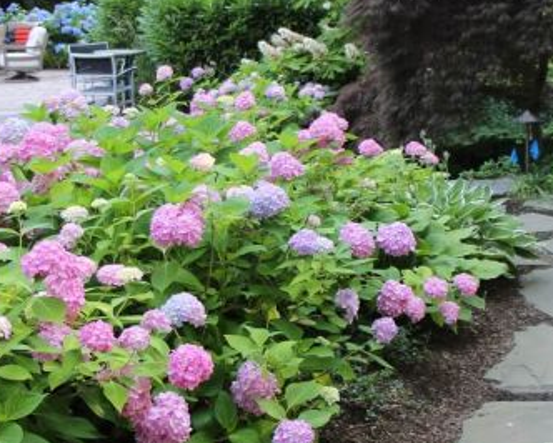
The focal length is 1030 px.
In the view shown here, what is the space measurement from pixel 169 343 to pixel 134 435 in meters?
0.24

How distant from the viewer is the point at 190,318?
7.73ft

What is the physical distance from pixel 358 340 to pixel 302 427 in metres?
0.92

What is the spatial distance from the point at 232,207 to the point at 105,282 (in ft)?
1.43

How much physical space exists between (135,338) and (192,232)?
1.49ft

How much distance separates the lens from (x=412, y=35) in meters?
5.91

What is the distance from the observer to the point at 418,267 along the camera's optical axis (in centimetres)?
349

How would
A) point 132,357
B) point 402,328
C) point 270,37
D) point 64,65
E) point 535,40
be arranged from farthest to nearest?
point 64,65 → point 270,37 → point 535,40 → point 402,328 → point 132,357

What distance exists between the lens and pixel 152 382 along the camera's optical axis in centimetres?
231

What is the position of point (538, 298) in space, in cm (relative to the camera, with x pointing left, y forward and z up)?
(-101, 396, -30)

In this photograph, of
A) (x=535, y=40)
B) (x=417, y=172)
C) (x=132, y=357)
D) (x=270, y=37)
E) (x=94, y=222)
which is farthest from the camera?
(x=270, y=37)

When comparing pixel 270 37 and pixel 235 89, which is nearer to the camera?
pixel 235 89

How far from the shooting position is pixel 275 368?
2.53 meters

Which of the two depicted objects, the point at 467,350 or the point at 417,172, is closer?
the point at 467,350

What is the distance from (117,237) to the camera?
275 cm

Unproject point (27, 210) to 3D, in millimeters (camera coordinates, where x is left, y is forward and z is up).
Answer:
(677, 2798, 30)

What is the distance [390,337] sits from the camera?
9.89 feet

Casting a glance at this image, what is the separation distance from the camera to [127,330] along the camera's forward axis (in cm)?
213

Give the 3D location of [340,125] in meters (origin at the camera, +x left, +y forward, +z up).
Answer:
(-0.23, 3.74, 0.35)

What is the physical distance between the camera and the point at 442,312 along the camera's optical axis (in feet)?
10.7

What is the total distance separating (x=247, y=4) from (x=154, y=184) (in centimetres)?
559

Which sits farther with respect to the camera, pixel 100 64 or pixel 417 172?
pixel 100 64

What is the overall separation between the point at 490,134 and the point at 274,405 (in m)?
4.30
